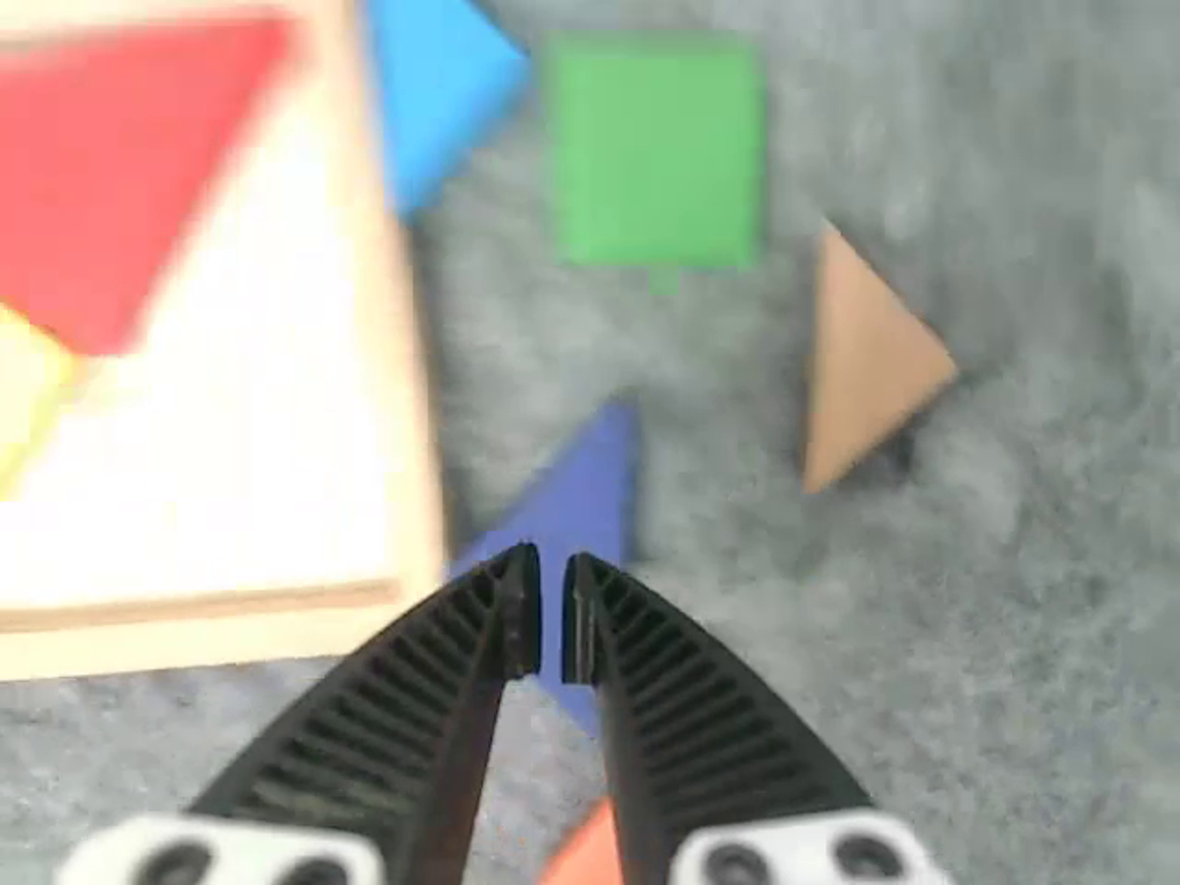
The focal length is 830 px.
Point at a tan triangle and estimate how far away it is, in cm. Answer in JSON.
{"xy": [863, 360], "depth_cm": 15.1}
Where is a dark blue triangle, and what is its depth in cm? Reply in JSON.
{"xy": [572, 495], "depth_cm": 15.4}
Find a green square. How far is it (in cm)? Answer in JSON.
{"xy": [659, 152], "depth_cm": 14.5}
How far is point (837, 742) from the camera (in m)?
0.172
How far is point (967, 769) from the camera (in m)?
0.173
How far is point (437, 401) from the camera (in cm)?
16.1
